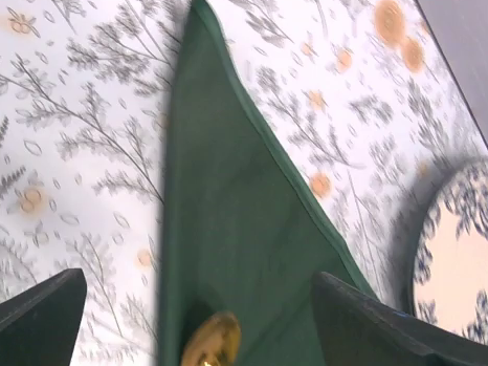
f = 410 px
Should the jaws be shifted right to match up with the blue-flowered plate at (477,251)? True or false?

True.

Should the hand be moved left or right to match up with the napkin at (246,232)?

Right.

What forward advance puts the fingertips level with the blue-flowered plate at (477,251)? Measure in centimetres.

About 17.9 cm.

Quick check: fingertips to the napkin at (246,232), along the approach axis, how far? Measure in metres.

About 0.111 m.

